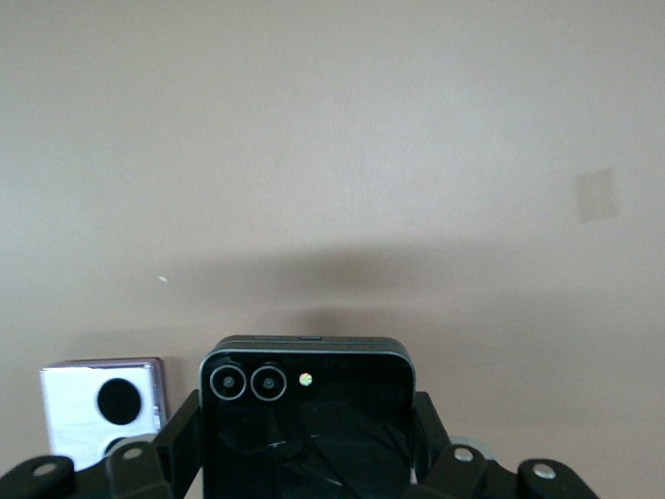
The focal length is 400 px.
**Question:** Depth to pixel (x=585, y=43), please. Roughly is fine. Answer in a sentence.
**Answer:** The distance from the camera to pixel (x=585, y=43) comes out to 23cm.

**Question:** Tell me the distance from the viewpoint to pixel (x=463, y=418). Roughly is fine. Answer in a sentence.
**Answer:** The estimated depth of pixel (x=463, y=418) from the camera is 26cm.

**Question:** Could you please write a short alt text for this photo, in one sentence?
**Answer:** A glossy black phone sits between dark gripper fingers, with a pale phone-like device to its left on a plain light surface.

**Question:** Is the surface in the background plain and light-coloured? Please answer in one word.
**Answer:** Yes

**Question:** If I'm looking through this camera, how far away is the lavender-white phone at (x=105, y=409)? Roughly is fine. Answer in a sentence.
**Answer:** Measured from the camera, the lavender-white phone at (x=105, y=409) is 26cm away.

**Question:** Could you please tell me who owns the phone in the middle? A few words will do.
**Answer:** Sorry, the photo can't show that.

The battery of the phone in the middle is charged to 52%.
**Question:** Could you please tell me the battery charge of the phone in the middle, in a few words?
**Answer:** It is 52%.

